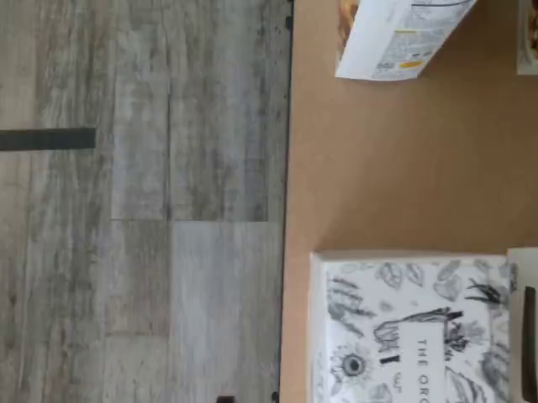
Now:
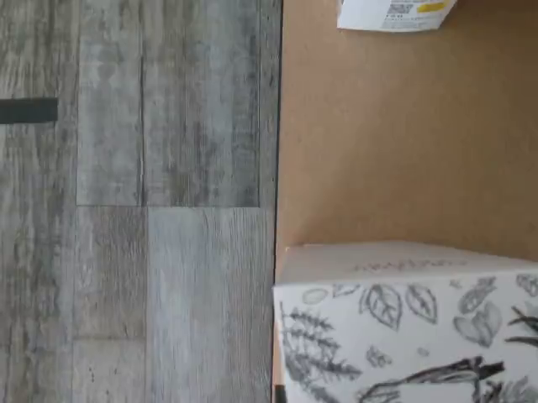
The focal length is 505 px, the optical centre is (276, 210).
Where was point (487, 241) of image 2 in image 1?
[456, 248]
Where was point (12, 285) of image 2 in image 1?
[52, 289]
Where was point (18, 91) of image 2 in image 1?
[61, 121]
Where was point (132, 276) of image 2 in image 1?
[157, 280]
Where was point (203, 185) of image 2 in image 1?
[219, 202]
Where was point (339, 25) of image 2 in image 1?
[336, 75]
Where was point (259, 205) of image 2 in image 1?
[267, 219]
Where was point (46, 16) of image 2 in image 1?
[86, 58]
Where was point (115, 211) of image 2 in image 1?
[144, 225]
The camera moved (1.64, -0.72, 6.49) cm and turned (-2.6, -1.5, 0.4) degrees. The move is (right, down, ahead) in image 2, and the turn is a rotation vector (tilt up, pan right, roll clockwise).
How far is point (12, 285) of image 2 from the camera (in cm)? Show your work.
Same point in image 1: (52, 289)
Lens distortion: small
With the camera's turn undone = (52, 289) rotated by (2.6, 1.5, -0.4) degrees = (69, 266)
Disparity in x = 69 − 12 = 57 px
Pixels from centre = 69 − 276 = -207 px
Depth = (focal length × move right − pixels from centre × move ahead) ÷ disparity = (505 × 1.64 − (-207) × 6.49) ÷ 57 = (828.2 − (-1343.43)) ÷ 57 = 2171.63 ÷ 57 = 38.1 cm
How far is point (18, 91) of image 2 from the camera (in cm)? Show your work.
Same point in image 1: (61, 121)
Lens distortion: small
With the camera's turn undone = (61, 121) rotated by (2.6, 1.5, -0.4) degrees = (74, 100)
Disparity in x = 74 − 18 = 56 px
Pixels from centre = 74 − 276 = -202 px
Depth = (focal length × move right − pixels from centre × move ahead) ÷ disparity = (505 × 1.64 − (-202) × 6.49) ÷ 56 = (828.2 − (-1310.98)) ÷ 56 = 2139.18 ÷ 56 = 38.2 cm
